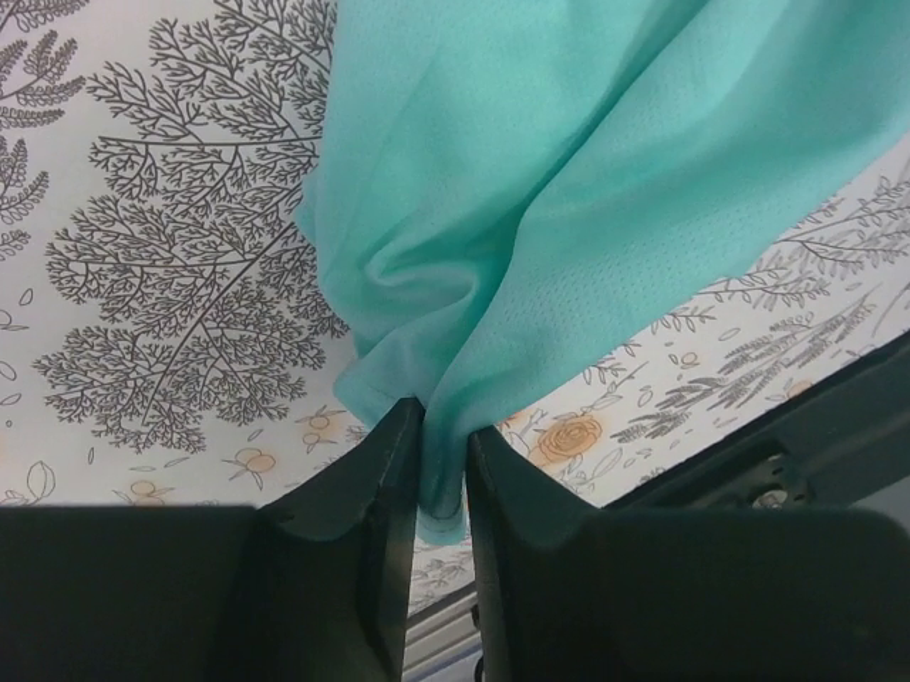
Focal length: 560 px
The arm's lateral step to align the jaws with the teal cloth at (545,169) is 24 millimeters right.
Ignoring sideways offset, the teal cloth is ahead of the fingertips along the tool axis by 31 millimeters.
